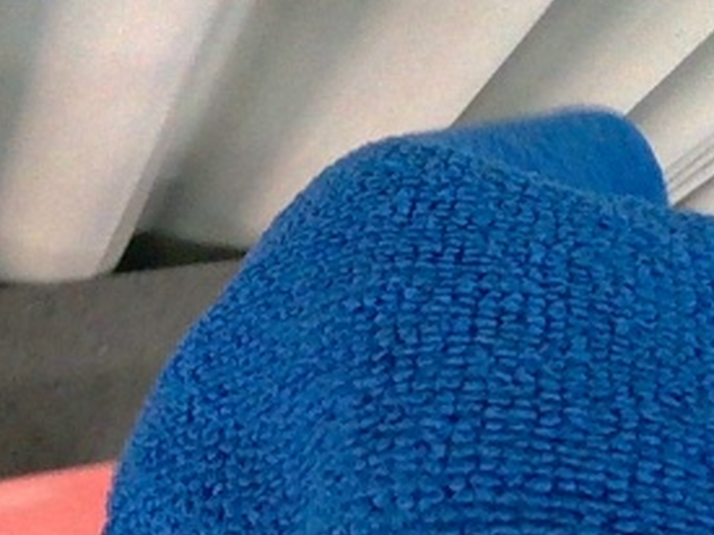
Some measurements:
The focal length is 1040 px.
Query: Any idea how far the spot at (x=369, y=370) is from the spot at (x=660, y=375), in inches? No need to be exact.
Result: They're about 1 in apart.
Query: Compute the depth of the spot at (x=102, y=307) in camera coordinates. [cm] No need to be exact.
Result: Its depth is about 53 cm.
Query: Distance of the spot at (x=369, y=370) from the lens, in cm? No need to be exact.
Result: Close to 9 cm.
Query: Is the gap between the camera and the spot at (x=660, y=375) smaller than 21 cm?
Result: Yes
